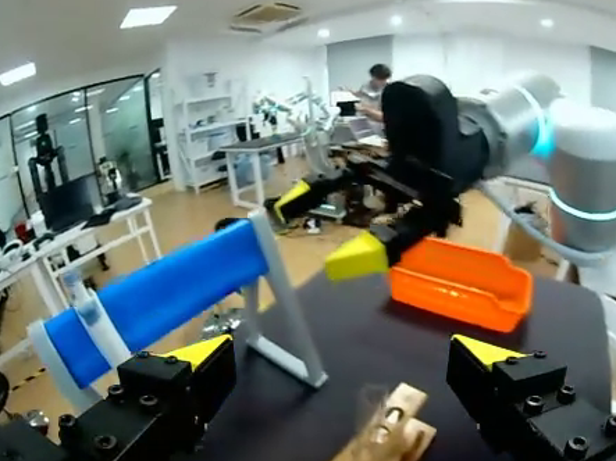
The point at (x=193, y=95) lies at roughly 4.19 metres from the camera.
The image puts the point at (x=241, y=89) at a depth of 4.72 metres.
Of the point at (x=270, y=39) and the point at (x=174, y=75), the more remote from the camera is the point at (x=270, y=39).
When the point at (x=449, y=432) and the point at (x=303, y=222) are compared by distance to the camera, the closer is the point at (x=449, y=432).
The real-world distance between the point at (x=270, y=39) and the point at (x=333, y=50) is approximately 1.71 metres.
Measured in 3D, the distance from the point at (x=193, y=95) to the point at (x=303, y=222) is 3.11 metres.
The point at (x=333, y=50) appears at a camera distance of 5.59 metres.
